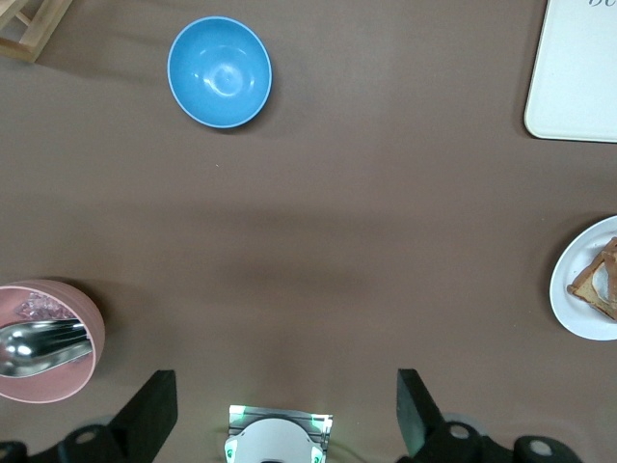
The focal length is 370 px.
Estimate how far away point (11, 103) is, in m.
0.53
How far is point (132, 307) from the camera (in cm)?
62.8
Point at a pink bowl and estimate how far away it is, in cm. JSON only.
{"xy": [54, 385], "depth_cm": 59.2}
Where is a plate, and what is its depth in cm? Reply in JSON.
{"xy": [575, 313], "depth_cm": 62.9}
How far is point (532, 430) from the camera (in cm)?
71.6
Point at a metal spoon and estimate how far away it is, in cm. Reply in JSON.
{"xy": [35, 347], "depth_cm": 57.6}
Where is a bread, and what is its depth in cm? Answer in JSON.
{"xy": [581, 288], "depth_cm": 60.8}
